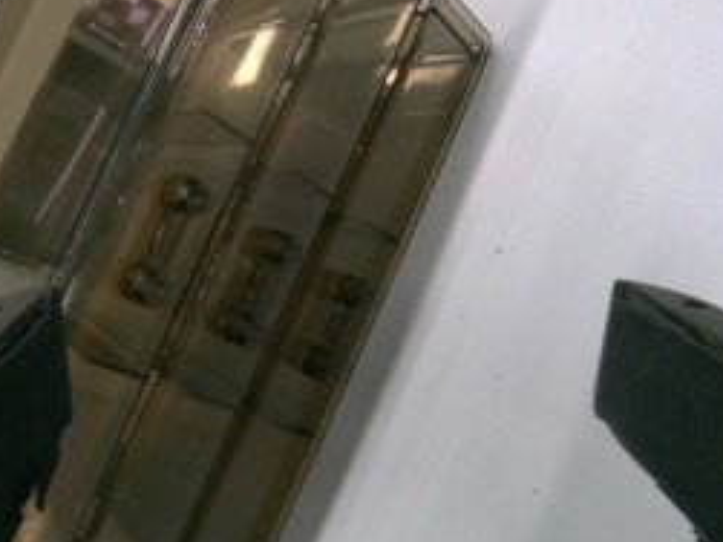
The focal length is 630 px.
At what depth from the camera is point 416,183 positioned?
0.716 feet

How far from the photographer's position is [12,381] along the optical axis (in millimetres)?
72

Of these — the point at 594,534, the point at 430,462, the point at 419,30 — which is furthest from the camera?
the point at 419,30

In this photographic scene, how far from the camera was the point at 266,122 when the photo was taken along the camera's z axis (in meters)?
0.175

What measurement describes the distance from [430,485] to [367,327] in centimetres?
5.6

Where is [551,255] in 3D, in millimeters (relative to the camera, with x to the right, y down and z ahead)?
(52, -4, 185)

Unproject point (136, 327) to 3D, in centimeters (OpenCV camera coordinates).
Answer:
(-6.0, 1.5, 15.8)

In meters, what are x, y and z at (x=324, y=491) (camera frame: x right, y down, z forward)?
(-0.013, 0.072, 0.202)

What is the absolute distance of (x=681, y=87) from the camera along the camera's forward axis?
181 millimetres

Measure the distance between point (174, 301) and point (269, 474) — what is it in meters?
0.069

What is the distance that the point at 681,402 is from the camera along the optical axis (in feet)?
0.282

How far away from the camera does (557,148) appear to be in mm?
198

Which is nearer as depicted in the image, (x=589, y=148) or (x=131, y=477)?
(x=131, y=477)

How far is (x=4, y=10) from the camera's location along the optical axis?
1046 mm

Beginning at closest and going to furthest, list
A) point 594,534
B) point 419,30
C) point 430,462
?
1. point 594,534
2. point 430,462
3. point 419,30

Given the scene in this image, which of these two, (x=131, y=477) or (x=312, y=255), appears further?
(x=312, y=255)

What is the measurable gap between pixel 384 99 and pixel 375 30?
2.1 cm

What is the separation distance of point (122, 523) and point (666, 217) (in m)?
0.165

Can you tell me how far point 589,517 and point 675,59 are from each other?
0.408 feet

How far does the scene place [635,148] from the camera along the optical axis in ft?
0.599

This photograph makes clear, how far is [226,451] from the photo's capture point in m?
0.184

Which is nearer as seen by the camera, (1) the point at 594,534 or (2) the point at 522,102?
(1) the point at 594,534

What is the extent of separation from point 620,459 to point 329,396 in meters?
0.089
